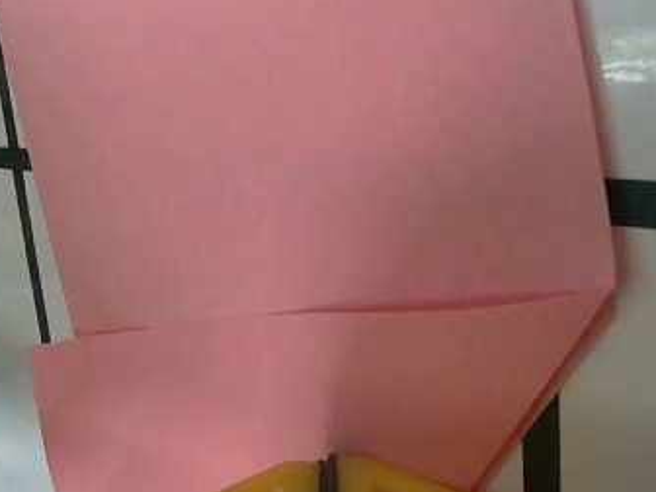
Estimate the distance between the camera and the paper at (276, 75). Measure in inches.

3.4 inches

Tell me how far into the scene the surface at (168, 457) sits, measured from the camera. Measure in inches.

4.7 inches

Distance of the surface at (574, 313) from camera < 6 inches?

Yes

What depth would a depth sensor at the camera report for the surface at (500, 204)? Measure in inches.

2.8 inches

